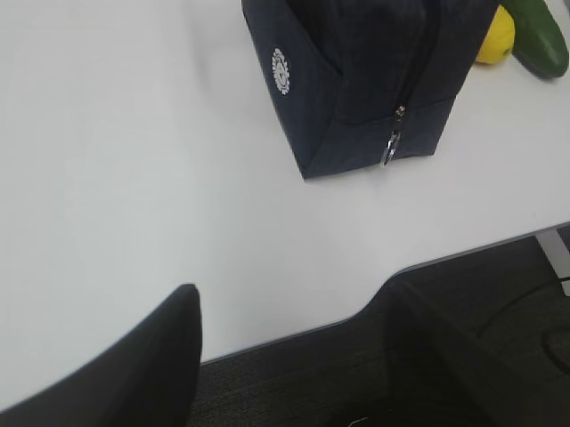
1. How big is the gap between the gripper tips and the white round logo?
9.8 inches
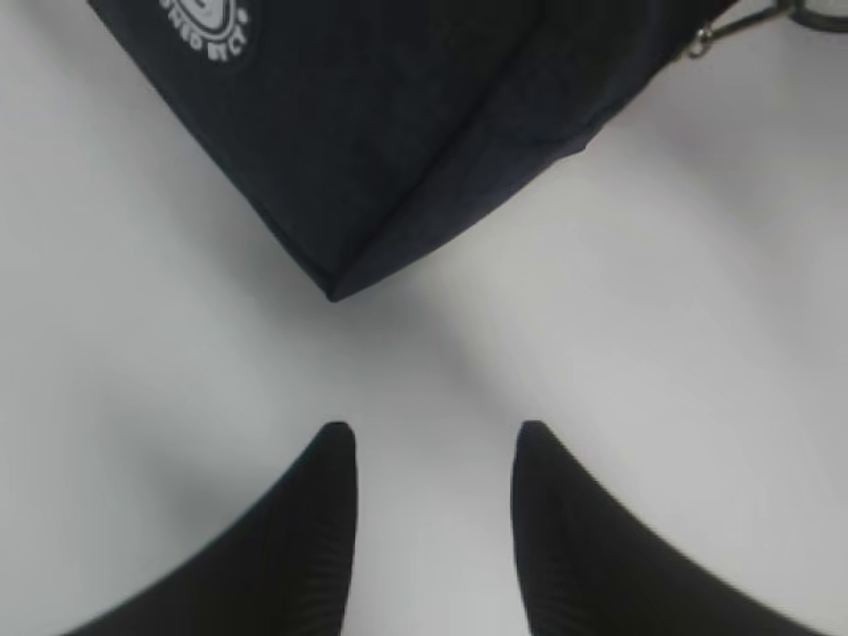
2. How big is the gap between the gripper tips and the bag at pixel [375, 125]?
2.7 inches
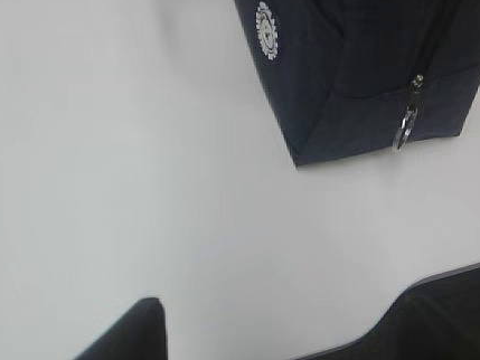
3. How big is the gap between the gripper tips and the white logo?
9.7 inches
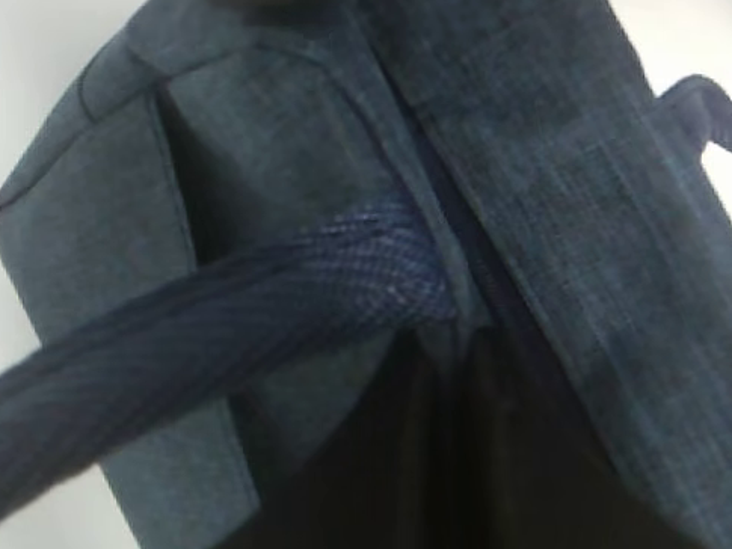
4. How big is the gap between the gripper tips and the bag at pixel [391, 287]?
0.8 inches
